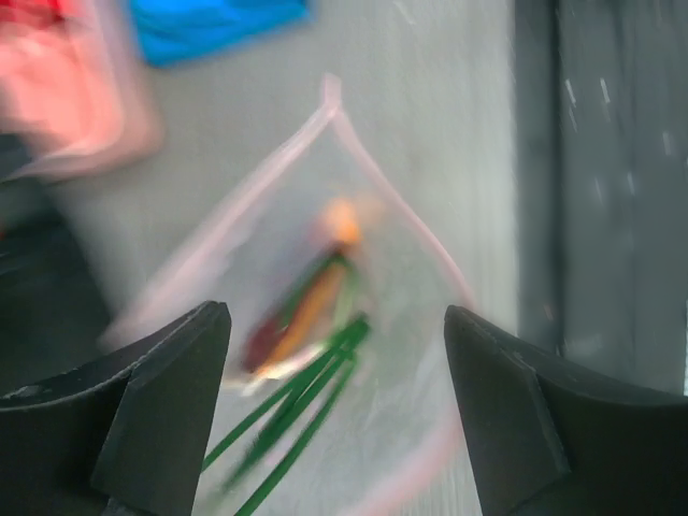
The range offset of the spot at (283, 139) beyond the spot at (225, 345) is 292 mm.
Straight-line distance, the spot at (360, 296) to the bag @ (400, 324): 49 mm.
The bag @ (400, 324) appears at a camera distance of 428 mm.
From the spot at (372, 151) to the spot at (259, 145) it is 118 mm.
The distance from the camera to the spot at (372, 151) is 418 mm.
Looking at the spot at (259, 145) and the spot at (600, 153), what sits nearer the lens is the spot at (600, 153).
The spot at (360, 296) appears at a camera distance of 429 mm.
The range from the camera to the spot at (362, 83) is 414 mm.
